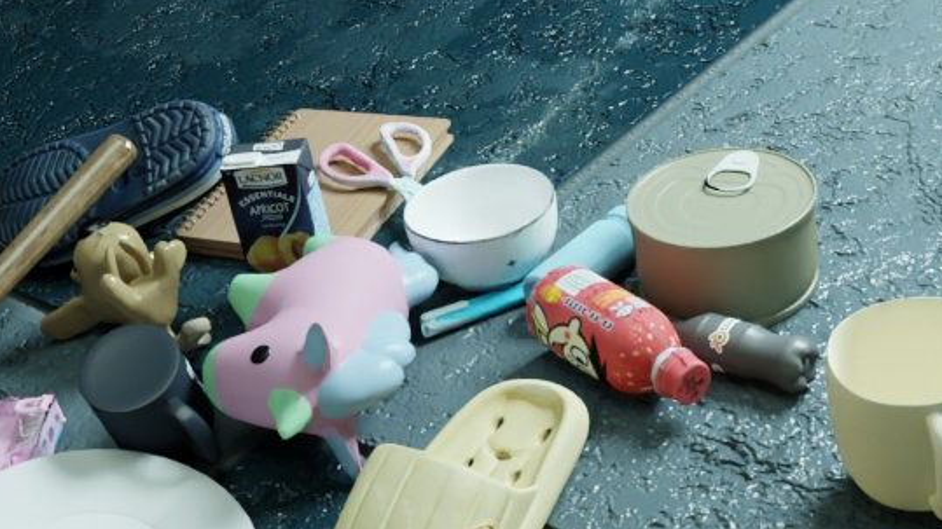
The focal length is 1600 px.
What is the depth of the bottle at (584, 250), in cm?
116.2
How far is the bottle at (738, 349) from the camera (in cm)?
104.4
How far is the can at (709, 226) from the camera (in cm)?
111.3
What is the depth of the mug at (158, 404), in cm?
108.1
